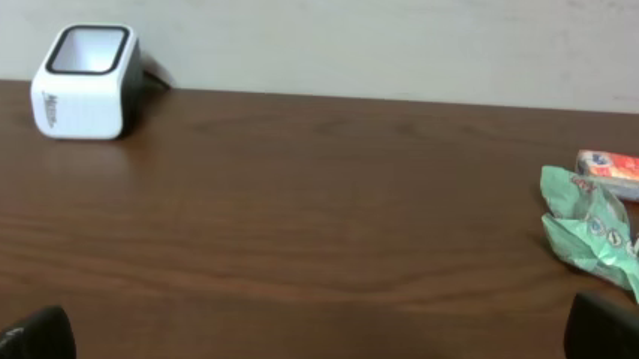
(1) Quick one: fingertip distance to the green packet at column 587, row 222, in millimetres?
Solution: 343 millimetres
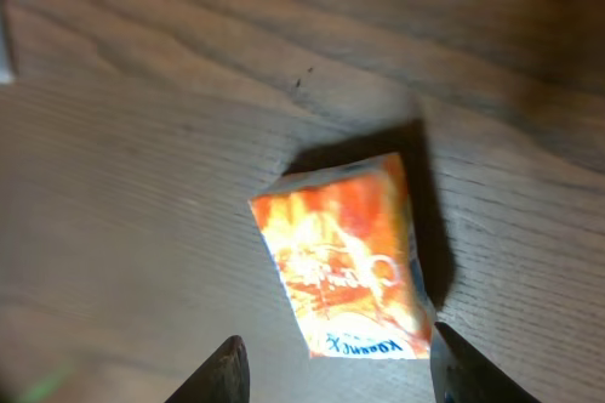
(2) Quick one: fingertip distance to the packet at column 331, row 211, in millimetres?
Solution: 49 millimetres
